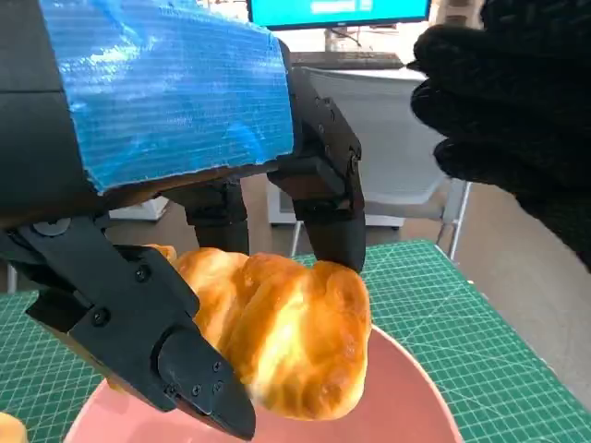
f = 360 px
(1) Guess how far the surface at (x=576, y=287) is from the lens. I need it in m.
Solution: 1.480
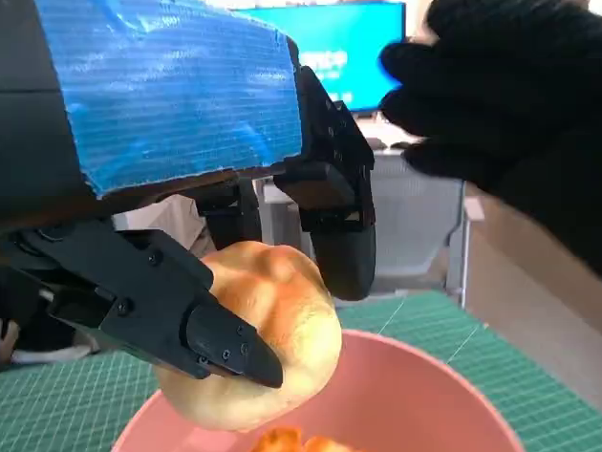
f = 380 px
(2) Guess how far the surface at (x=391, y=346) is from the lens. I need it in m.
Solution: 0.259
